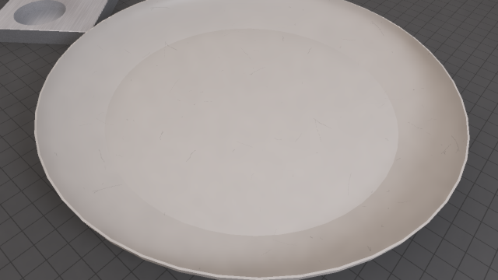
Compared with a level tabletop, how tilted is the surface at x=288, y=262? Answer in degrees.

30

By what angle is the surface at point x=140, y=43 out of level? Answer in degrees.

24

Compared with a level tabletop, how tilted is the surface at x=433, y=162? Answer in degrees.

31

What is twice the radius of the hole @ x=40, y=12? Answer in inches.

1.6

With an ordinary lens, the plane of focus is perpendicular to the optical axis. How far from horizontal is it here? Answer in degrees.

42

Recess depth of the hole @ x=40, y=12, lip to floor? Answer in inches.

0.4

